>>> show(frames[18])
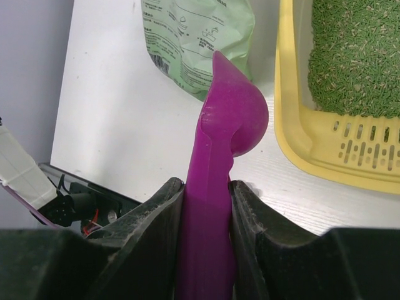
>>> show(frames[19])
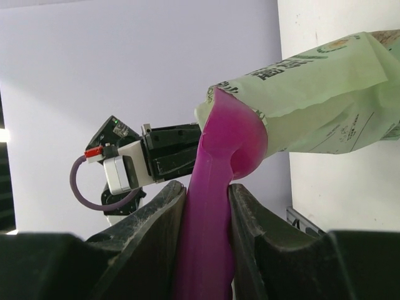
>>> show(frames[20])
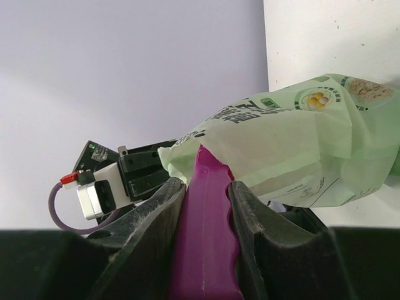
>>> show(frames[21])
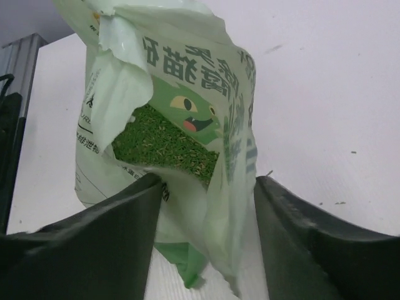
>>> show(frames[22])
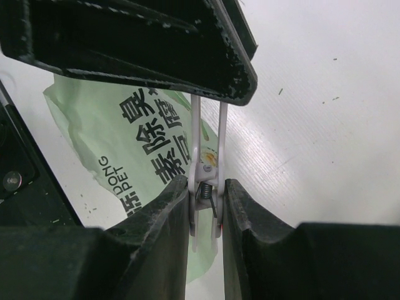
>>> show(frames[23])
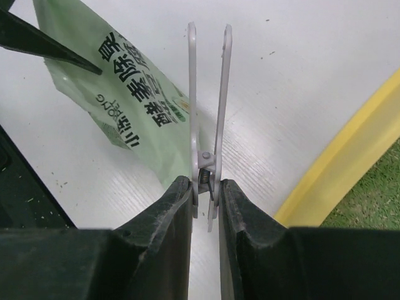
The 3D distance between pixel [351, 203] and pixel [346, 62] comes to 8.3 inches.
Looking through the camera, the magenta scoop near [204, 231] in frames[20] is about 3.7 inches away.
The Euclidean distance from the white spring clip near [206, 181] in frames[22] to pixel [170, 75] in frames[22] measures 2.2 inches.
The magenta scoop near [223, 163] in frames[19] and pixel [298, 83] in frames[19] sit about 4.5 inches from each other.
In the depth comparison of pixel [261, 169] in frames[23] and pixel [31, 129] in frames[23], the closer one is pixel [261, 169] in frames[23].
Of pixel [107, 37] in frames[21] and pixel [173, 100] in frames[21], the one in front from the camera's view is pixel [107, 37] in frames[21].
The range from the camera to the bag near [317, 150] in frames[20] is 8.5 inches.
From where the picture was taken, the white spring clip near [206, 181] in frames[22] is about 5.2 inches away.
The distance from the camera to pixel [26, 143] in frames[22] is 16.9 inches.
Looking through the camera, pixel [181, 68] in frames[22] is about 3.9 inches away.
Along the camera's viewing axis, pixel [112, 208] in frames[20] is 13.9 inches out.
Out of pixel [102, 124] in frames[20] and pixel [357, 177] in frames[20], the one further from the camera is pixel [102, 124] in frames[20].
